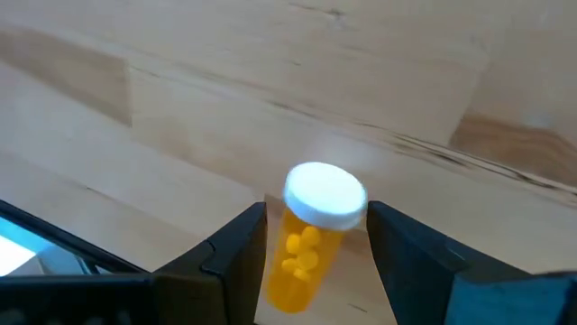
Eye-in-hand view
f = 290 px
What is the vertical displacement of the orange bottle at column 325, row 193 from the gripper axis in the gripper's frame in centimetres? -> 1.3 centimetres up
